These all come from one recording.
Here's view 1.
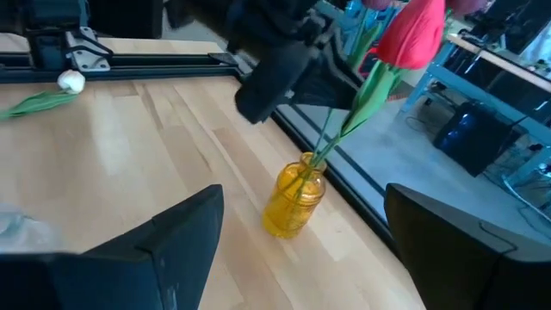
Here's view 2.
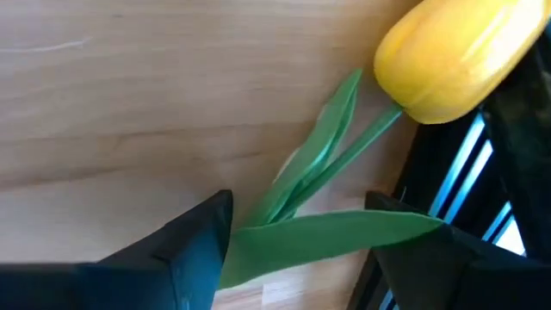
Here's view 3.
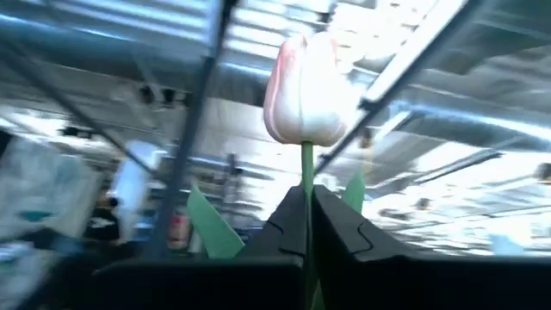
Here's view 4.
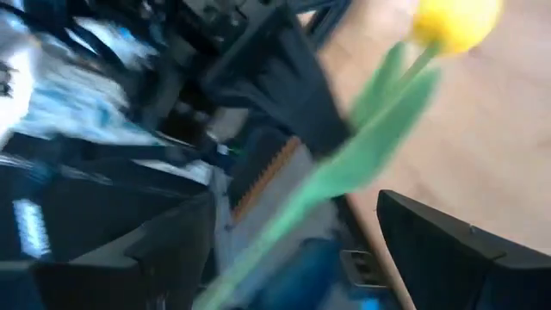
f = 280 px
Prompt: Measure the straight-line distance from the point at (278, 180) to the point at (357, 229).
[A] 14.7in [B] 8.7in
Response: [B]

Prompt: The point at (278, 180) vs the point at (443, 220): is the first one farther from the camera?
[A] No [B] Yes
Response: [B]

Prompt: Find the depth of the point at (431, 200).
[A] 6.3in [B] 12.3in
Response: [B]

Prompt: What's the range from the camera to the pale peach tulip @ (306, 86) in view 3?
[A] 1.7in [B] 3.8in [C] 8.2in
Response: [B]

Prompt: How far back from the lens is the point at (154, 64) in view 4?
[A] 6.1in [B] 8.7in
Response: [A]

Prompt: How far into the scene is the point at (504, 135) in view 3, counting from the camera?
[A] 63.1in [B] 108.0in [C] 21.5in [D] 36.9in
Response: [B]

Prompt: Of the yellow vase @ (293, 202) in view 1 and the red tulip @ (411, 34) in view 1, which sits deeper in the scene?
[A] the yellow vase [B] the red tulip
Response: [A]

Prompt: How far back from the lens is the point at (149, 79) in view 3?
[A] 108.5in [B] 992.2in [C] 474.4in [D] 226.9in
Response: [A]

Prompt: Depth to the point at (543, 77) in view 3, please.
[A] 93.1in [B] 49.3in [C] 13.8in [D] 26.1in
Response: [A]

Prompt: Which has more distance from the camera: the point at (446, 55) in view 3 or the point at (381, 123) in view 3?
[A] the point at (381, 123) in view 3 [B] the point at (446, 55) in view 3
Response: [A]

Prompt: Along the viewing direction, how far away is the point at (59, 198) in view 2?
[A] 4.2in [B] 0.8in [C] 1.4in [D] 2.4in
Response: [A]

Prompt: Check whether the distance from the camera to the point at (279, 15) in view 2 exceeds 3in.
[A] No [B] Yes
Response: [B]

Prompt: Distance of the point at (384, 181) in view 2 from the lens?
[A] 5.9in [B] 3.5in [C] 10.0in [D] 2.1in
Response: [A]

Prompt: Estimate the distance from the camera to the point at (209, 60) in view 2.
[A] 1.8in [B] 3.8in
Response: [B]

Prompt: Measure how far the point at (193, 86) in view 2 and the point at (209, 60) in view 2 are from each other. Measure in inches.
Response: 0.4in

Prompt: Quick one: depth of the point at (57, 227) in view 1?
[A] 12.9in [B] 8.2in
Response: [A]

